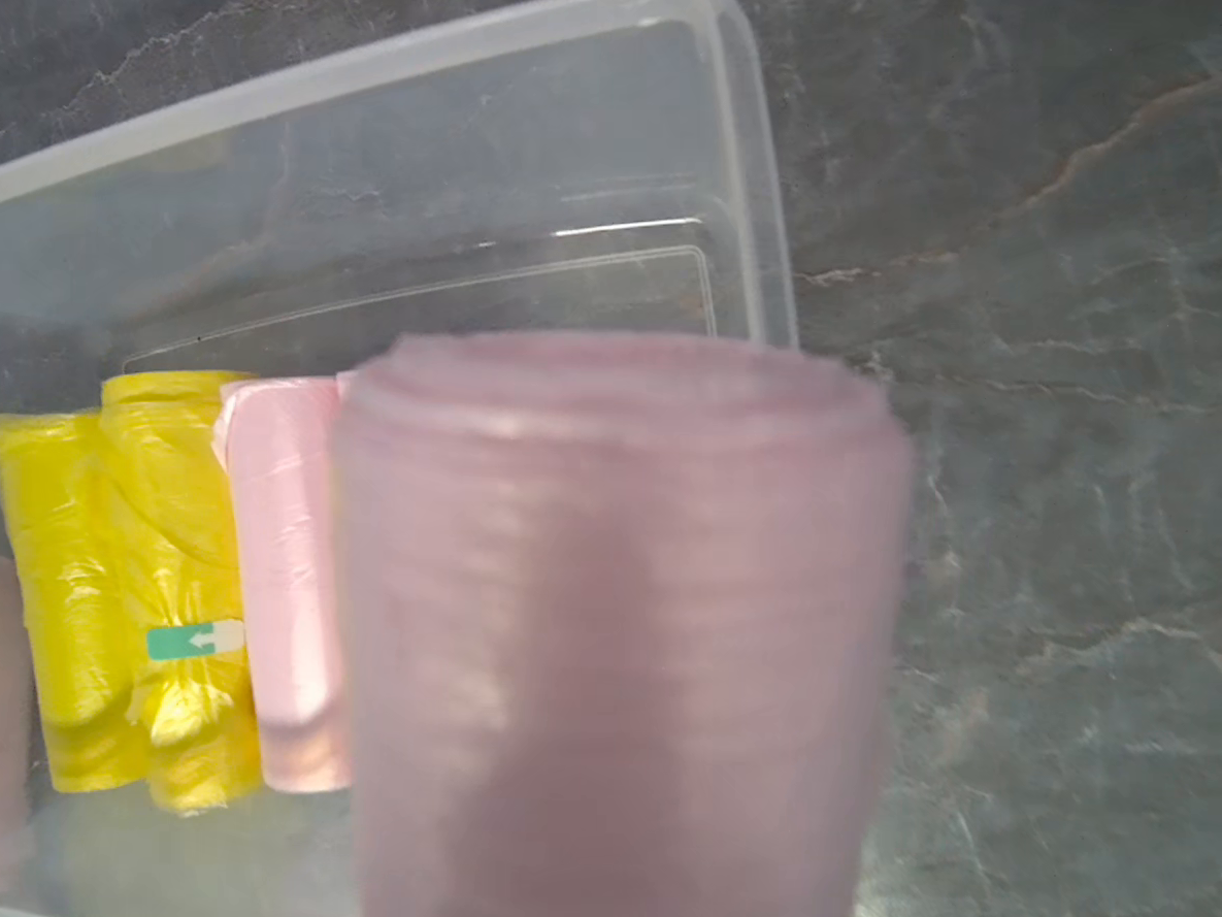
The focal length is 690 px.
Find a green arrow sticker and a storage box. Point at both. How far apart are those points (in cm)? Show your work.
Green arrow sticker: at (220, 635), depth ≈ 22.4 cm
Storage box: at (515, 167), depth ≈ 22.7 cm
Offset across the image ≈ 17.1 cm
Depth offset = 22.7 - 22.4 = 0.3 cm
Distance = √(offset across the image² + depth offset²) = √(17.1² + 0.3²) = 17.1 cm
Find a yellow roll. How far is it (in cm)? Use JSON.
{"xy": [89, 652], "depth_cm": 23.2}
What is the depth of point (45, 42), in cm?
27.6
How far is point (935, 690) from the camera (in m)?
0.207
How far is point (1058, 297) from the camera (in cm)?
18.8
